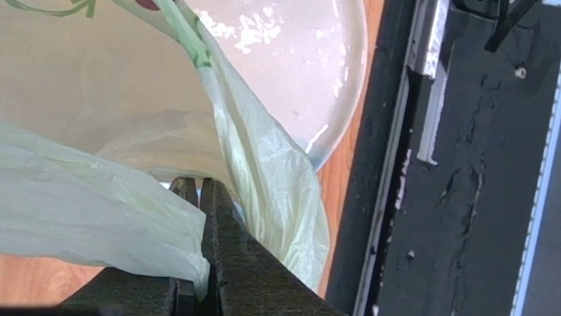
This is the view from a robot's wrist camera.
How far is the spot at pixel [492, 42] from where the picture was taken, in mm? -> 437
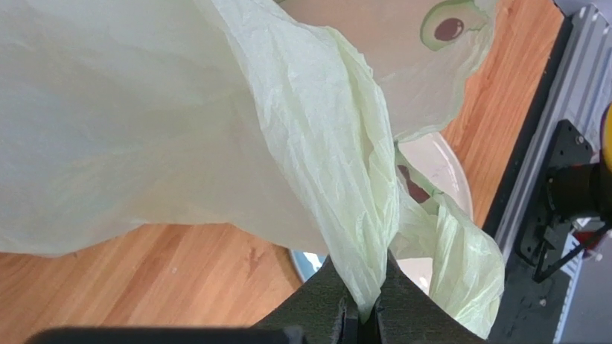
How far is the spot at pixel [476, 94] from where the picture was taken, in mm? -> 531
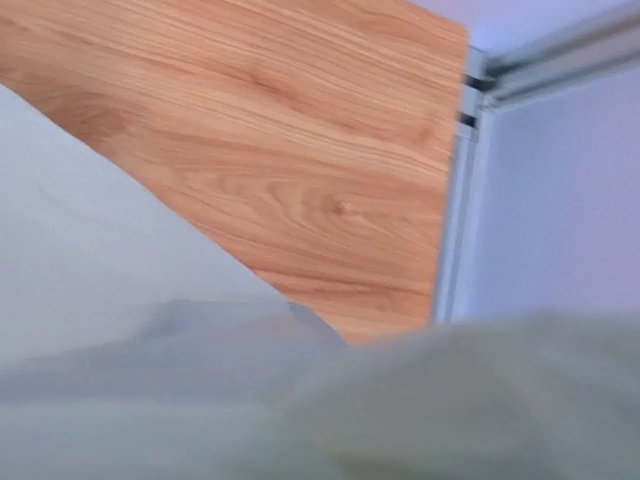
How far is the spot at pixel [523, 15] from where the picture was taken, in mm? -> 435
